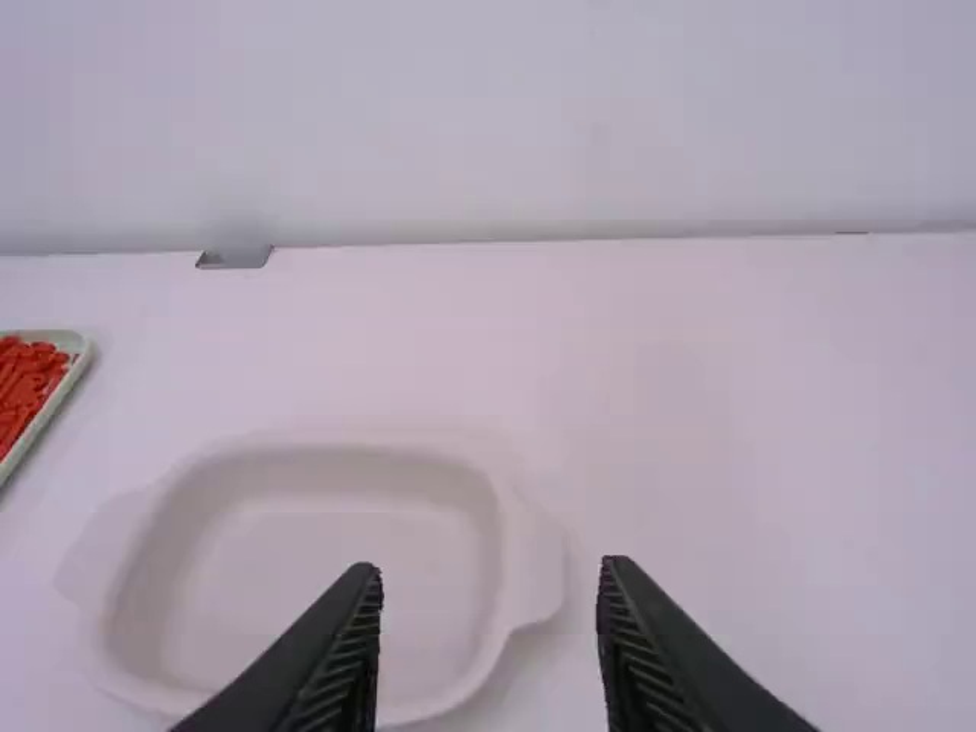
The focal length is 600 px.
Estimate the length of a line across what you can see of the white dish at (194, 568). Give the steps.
Real size ≈ 23.7 cm
Opposite edges: (61, 570), (561, 581)
Size in pixels = √((561 - 61)² + (581 - 570)²) = 500 px
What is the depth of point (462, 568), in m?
0.313
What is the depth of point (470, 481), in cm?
32.3
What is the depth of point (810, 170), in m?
0.520
